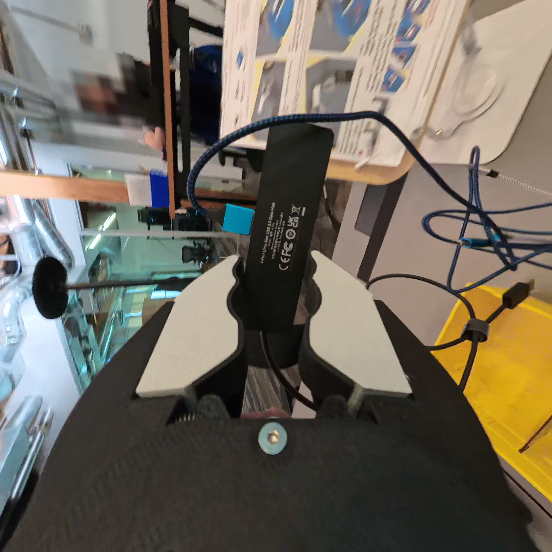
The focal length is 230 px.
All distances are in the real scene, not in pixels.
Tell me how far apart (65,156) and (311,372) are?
13.969 ft

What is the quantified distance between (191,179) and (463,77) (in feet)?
1.972

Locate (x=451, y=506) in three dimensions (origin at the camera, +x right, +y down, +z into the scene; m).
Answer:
(0.030, 0.039, 0.040)

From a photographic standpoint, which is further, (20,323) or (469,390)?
(20,323)

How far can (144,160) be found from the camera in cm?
332.5

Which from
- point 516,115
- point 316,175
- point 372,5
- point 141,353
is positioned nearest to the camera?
point 141,353

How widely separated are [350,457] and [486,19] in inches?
27.27

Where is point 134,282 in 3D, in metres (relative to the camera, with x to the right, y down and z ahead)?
(-0.991, 0.042, 1.638)

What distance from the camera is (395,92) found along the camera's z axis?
352 millimetres

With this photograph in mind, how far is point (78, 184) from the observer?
212.3 cm

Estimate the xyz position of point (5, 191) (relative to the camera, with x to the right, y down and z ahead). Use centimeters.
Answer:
(-228.4, -71.3, 196.5)

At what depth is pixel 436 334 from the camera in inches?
20.30

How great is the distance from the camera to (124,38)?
307.6cm

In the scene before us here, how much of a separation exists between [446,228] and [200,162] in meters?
0.540

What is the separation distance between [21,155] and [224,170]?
2.310 m

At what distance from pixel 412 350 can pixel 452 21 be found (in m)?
0.454

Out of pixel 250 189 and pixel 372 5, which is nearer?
pixel 372 5

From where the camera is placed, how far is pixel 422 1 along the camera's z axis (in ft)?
1.021

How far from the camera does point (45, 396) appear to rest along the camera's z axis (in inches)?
116.55

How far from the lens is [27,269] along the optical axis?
2711 mm

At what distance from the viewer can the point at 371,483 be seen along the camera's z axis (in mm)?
43

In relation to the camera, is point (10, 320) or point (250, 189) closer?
point (10, 320)

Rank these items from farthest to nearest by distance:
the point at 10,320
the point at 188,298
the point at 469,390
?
the point at 10,320 > the point at 469,390 > the point at 188,298
